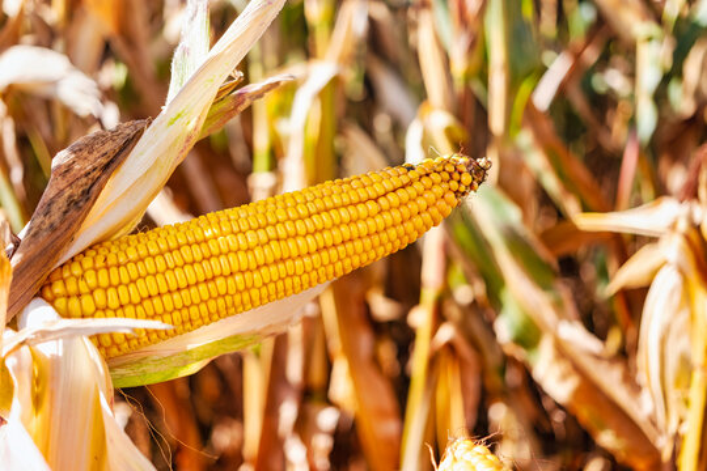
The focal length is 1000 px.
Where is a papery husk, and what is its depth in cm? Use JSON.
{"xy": [207, 342], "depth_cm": 46.2}
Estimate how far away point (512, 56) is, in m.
0.667
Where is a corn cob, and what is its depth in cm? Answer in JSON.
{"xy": [257, 249], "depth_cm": 41.1}
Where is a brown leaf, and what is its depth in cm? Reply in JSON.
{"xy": [67, 204], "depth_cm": 39.7}
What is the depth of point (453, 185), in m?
0.435
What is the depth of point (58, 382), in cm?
37.8
